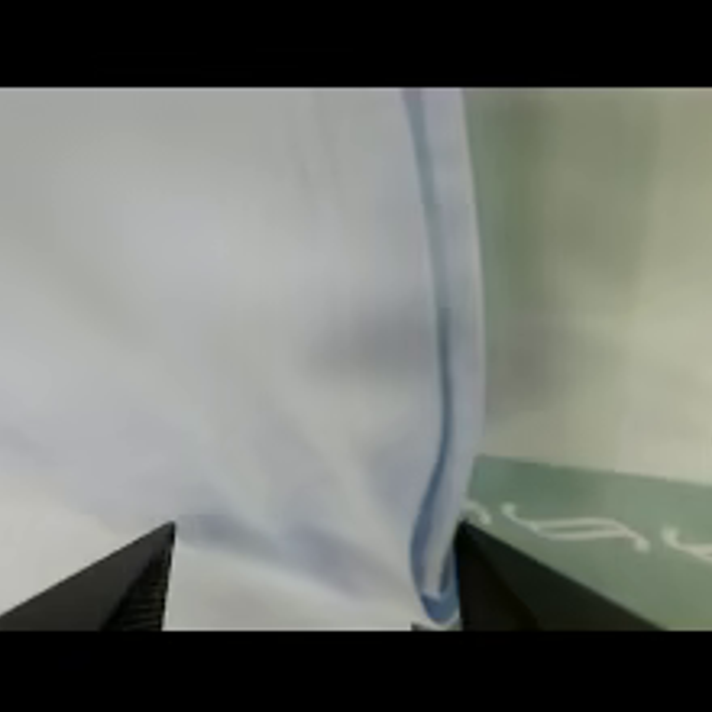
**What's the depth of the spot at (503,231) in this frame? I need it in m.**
0.151 m.

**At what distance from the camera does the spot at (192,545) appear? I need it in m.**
0.254 m.

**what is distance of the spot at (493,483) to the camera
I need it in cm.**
19.1 cm.

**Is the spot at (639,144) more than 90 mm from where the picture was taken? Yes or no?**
Yes.

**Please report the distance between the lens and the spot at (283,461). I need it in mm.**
213 mm.

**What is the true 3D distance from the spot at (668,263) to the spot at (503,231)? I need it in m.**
0.031 m.

